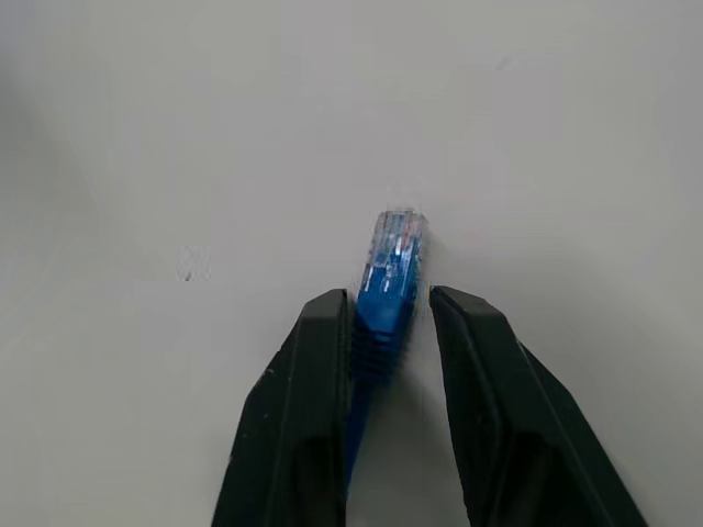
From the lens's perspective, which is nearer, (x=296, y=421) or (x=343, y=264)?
(x=296, y=421)

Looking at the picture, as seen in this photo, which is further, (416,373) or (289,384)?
(416,373)

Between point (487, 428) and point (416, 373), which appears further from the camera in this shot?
point (416, 373)

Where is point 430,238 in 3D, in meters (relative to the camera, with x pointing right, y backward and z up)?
(0.021, -0.107, 0.006)

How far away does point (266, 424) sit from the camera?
0.06m

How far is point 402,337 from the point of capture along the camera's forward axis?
0.314 ft

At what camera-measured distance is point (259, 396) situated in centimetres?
6.6

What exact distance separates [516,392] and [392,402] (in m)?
0.04

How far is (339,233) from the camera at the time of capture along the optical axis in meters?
0.11

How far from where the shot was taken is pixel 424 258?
0.348 ft

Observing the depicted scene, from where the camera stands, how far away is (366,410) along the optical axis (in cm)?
9.4

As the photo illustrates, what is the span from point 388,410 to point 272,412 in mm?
40

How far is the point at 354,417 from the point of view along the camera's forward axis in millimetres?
93

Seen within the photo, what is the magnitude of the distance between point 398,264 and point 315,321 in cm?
2.9

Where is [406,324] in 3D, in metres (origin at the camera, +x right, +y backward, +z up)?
(0.014, -0.102, -0.014)

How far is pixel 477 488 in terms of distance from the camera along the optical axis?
2.76 inches

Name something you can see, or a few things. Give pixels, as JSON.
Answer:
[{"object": "blue Ethernet cable", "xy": [386, 287]}]
